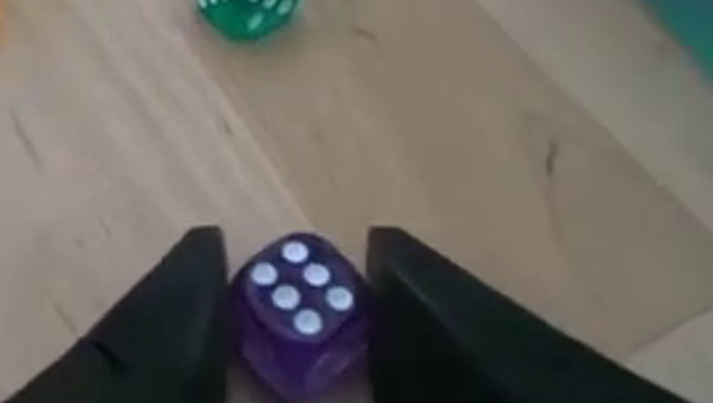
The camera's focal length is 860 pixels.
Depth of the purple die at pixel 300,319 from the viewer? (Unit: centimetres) Around 10.4 centimeters.
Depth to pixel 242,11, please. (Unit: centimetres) Pixel 242,11 sits about 13.6 centimeters away.
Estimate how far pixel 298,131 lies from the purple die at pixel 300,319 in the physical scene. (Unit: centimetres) Best guess: 3.8 centimeters.
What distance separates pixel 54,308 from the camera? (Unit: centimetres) About 11.2 centimeters from the camera.
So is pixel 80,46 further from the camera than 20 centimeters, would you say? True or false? false
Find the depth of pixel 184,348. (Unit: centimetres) Around 7.3 centimeters.
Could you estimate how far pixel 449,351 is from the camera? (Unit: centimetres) Maybe 7.9 centimeters.
